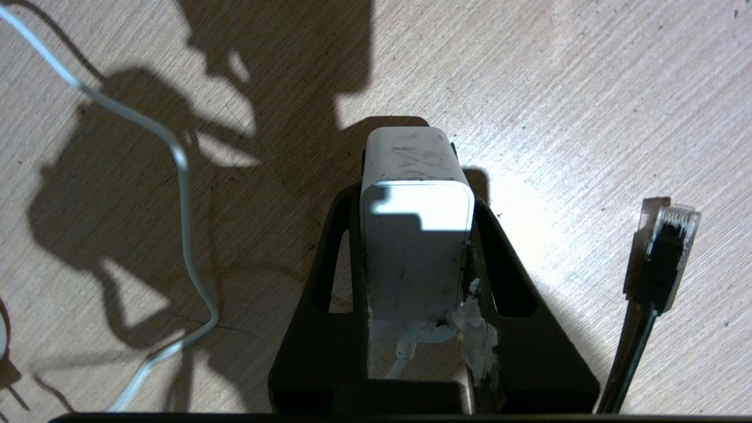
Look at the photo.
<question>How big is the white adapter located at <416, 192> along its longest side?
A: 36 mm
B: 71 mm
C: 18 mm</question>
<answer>B: 71 mm</answer>
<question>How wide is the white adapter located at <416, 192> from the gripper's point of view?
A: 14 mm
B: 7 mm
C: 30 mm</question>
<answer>C: 30 mm</answer>
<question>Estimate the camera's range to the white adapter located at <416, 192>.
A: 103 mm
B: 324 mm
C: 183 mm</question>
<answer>A: 103 mm</answer>
